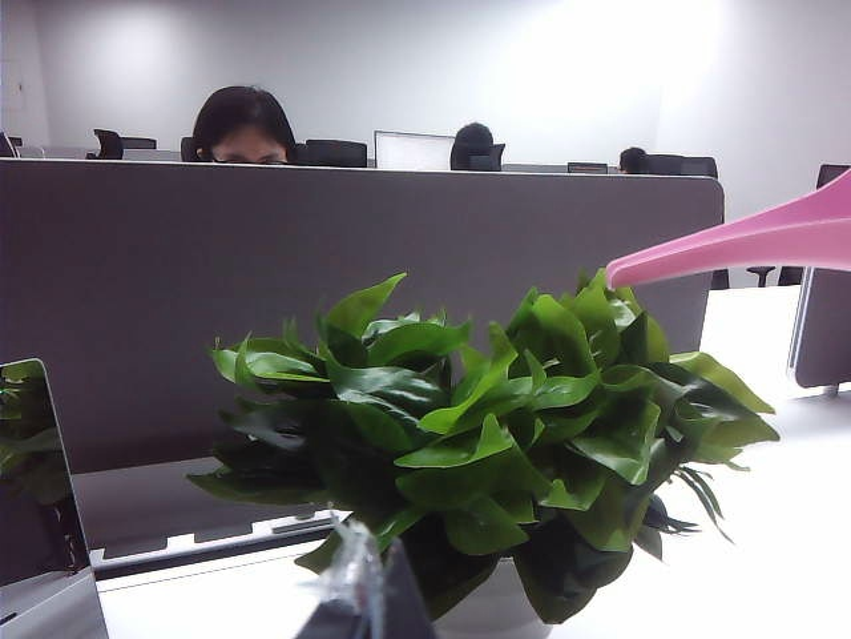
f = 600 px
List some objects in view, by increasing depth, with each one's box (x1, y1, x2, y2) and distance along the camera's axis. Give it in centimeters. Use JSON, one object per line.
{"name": "green potted plant", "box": [191, 274, 778, 624], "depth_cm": 27.1}
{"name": "dark desk divider", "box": [0, 160, 723, 473], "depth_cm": 58.2}
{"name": "black office chair", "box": [297, 140, 367, 168], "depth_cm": 299.0}
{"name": "black office chair", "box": [121, 137, 157, 149], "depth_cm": 344.1}
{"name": "white monitor", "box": [375, 130, 455, 170], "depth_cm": 407.8}
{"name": "black office chair", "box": [568, 162, 608, 174], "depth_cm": 470.7}

